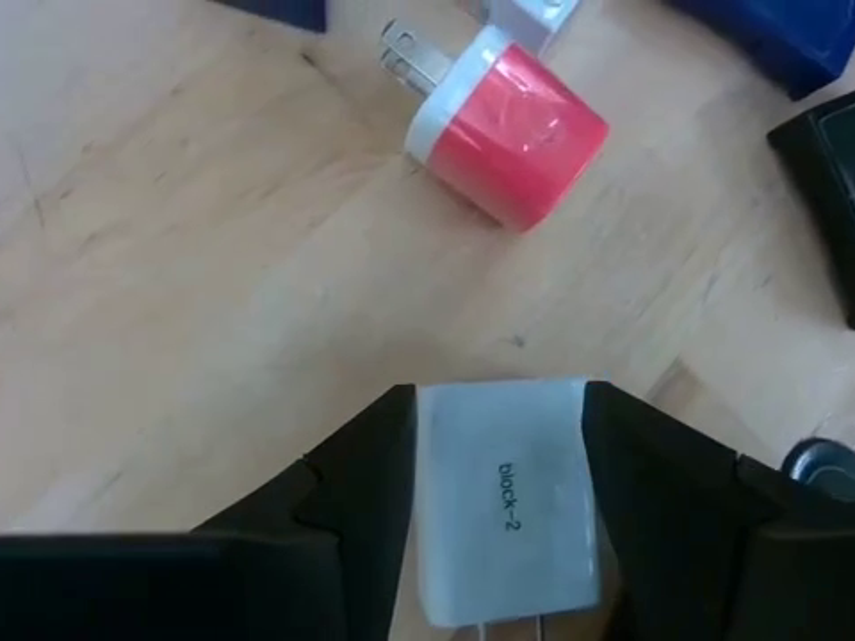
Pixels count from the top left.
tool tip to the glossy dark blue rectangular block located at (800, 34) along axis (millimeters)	75
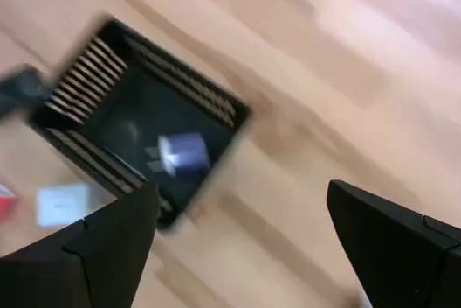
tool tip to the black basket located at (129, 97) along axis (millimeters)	183
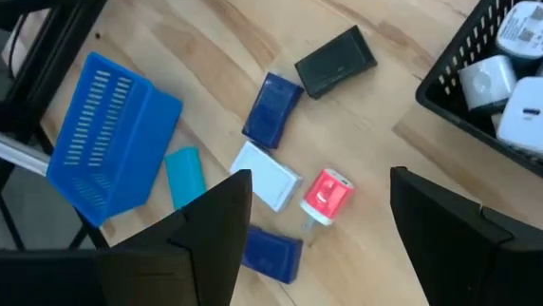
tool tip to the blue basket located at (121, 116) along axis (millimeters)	267
